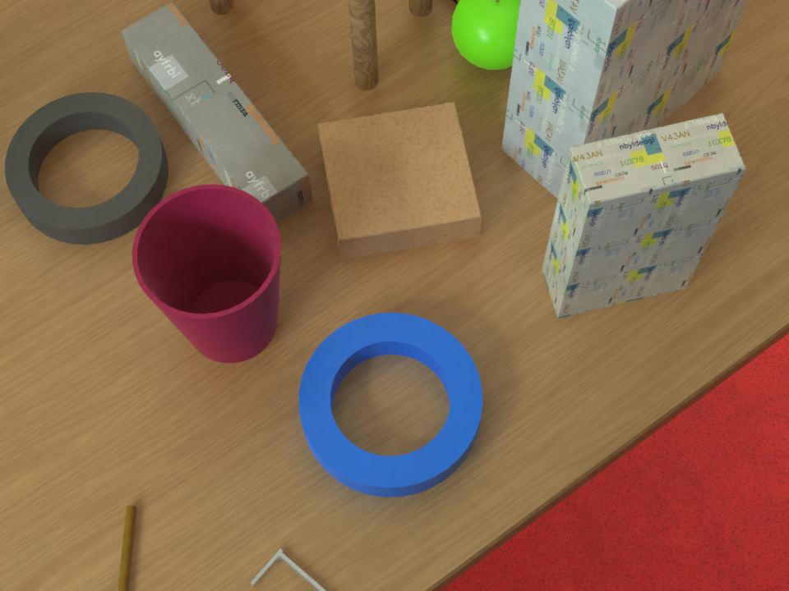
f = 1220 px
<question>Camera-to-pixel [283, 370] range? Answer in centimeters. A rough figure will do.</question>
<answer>80 centimetres</answer>
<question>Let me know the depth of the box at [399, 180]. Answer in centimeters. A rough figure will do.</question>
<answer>82 centimetres</answer>
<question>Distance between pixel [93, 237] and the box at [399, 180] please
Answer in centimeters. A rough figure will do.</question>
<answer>21 centimetres</answer>
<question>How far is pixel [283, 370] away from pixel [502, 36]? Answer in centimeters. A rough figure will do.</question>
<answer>28 centimetres</answer>
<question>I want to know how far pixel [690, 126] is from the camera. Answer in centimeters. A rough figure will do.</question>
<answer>68 centimetres</answer>
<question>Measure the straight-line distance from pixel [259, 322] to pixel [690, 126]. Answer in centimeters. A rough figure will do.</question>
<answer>28 centimetres</answer>
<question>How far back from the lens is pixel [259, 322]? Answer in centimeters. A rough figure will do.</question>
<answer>74 centimetres</answer>
